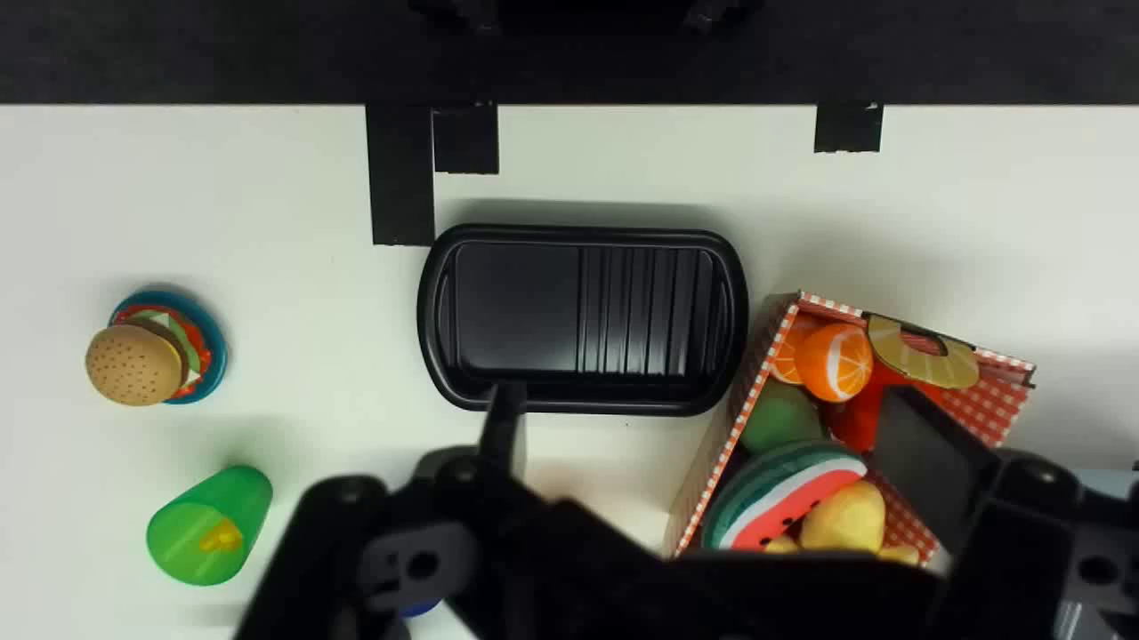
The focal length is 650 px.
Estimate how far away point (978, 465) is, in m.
0.12
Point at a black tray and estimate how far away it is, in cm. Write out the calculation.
Pixel: (516, 306)
Endpoints: (416, 315), (748, 325)
Apparent size = √((748 − 416)² + (325 − 315)²) = 332 px
Actual size ≈ 26.0 cm
Depth = focal length × actual size / apparent size = 650 × 26.0 / 332 = 50.9 cm
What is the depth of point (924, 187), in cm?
50.8
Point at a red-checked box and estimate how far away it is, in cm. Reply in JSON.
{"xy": [744, 412], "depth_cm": 45.6}
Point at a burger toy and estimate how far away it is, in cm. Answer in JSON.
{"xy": [134, 364], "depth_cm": 48.7}
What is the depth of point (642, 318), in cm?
53.8
